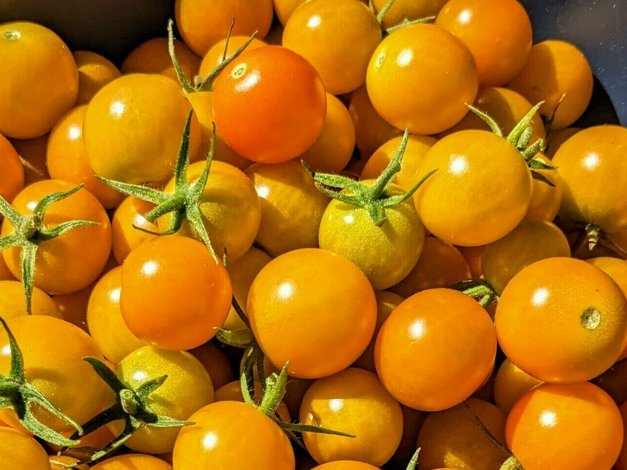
pixel (191, 25) / the green calyx at (177, 196) distance (centimeters) ... 6.2
the green calyx at (177, 196) camera distance (centimeters) ... 22.3
pixel (191, 25) z distance from camera (centimeters) ... 26.8
